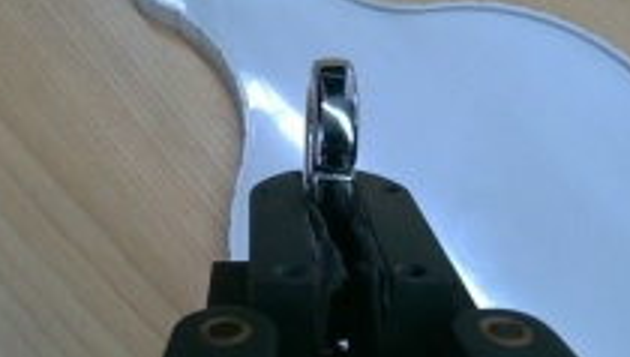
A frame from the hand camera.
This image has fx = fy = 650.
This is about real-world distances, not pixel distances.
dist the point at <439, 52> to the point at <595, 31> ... 7 cm
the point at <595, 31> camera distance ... 25 cm
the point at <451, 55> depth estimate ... 23 cm
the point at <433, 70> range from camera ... 23 cm
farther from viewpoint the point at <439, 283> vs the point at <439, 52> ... the point at <439, 52>
